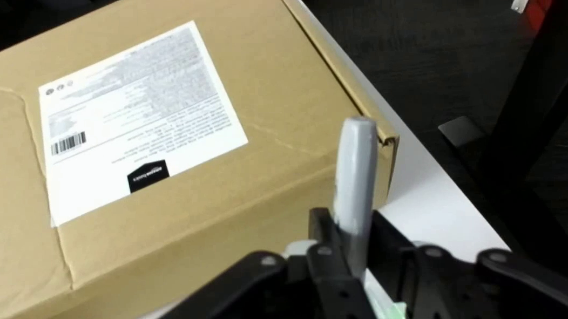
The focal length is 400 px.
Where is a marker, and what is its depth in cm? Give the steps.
Location: (356, 178)
Opposite edges: (334, 195), (373, 198)
Apparent span = √((373 − 334)² + (198 − 195)²) = 39 px
Actual span ≈ 1.4 cm
Distance from the camera = focal length × actual span / apparent span = 400 × 1.4 / 39 = 14.4 cm
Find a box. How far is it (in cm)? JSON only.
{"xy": [275, 60], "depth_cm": 28.7}
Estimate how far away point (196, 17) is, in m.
0.326
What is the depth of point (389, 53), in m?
1.202
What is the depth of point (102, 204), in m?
0.256
